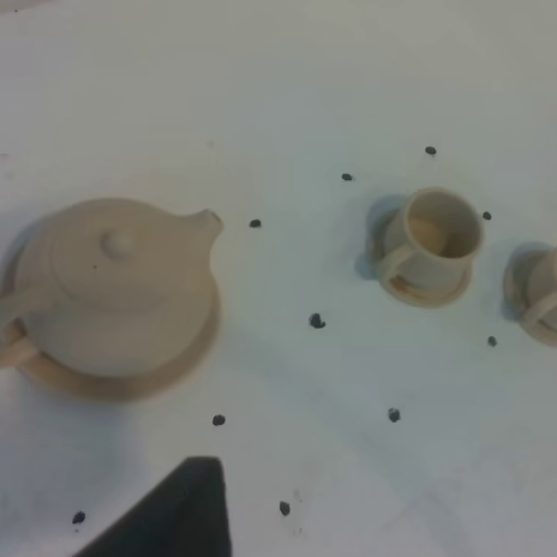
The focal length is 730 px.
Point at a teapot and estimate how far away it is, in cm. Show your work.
Location: (113, 293)
Opposite edges: (14, 278), (214, 298)
Size in the image = sqrt((214 - 14)**2 + (298 - 278)**2) = 201 px
Real size ~ 9.6 cm
Distance = focal length * real size / size in the image = 730 * 9.6 / 201 = 34.9 cm
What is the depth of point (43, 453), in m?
0.347
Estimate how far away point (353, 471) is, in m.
0.409
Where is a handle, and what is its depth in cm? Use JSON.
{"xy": [551, 300], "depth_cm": 47.3}
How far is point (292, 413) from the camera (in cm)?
40.9
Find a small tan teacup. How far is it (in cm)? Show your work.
Location: (425, 249)
Opposite edges: (391, 292), (472, 207)
Size in the image = sqrt((472 - 391)**2 + (292 - 207)**2) = 117 px
Real size ~ 7.6 cm
Distance = focal length * real size / size in the image = 730 * 7.6 / 117 = 47.4 cm
